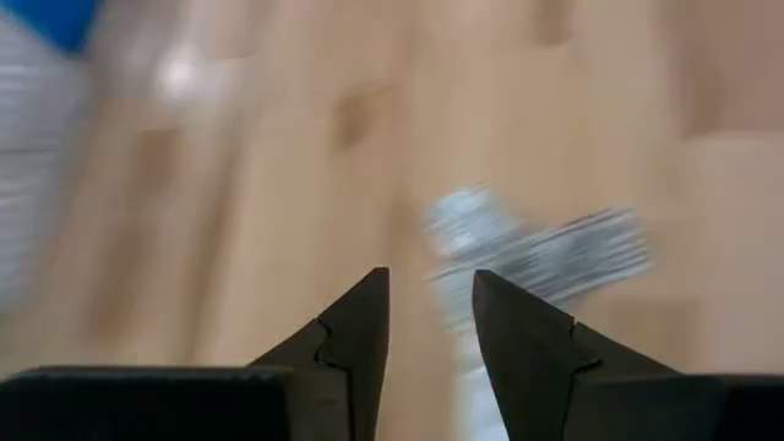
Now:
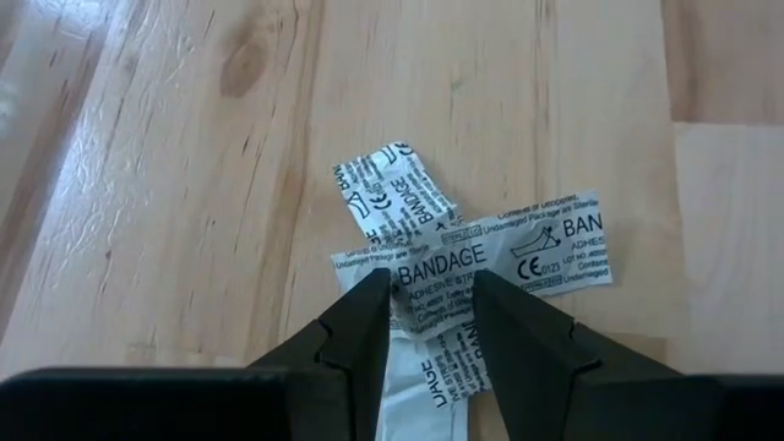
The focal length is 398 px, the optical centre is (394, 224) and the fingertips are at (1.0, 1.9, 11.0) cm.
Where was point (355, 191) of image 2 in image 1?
[443, 222]
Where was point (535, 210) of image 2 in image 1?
[582, 220]
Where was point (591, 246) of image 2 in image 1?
[624, 245]
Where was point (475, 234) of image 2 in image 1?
[532, 246]
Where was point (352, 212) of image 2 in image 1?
[441, 238]
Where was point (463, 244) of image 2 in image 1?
[523, 254]
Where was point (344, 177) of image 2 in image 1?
[435, 212]
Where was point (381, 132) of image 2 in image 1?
[463, 172]
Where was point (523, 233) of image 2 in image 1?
[570, 241]
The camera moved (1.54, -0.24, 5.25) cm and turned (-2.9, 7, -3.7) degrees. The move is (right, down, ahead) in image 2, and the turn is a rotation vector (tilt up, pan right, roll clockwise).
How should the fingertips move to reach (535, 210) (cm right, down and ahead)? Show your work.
In image 1: (582, 220)
Lens distortion: small
Without the rotation = (582, 220) rotated by (2.9, -7, 3.7) degrees = (526, 211)
Shift in x = 526 - 535 = -9 px, too small to triangulate
Depth: about 11.1 cm
Right of the camera = (x - centre x) * depth / focal length = (535 - 394) * 11.1 / 398 = 3.9 cm
Down from the camera = (y - centre y) * depth / focal length = (210 - 224) * 11.1 / 398 = -0.4 cm
Offset = (right, down, depth) - fingertips = (3.9, -0.4, 11.1) - (1.0, 1.9, 11.0) = (2.9, -2.3, 0.1) cm
Between the fingers? no
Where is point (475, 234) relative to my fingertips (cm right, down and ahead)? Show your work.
In image 1: (532, 246)
Lens distortion: small
Without the rotation = (532, 246) rotated by (2.9, -7, 3.7) degrees = (478, 232)
Shift in x = 478 - 475 = 3 px, too small to triangulate
Depth: about 11.0 cm
Right of the camera = (x - centre x) * depth / focal length = (475 - 394) * 11.0 / 398 = 2.2 cm
Down from the camera = (y - centre y) * depth / focal length = (234 - 224) * 11.0 / 398 = 0.3 cm
Offset = (right, down, depth) - fingertips = (2.2, 0.3, 11.0) - (1.0, 1.9, 11.0) = (1.2, -1.6, 0.0) cm
Between the fingers? maybe
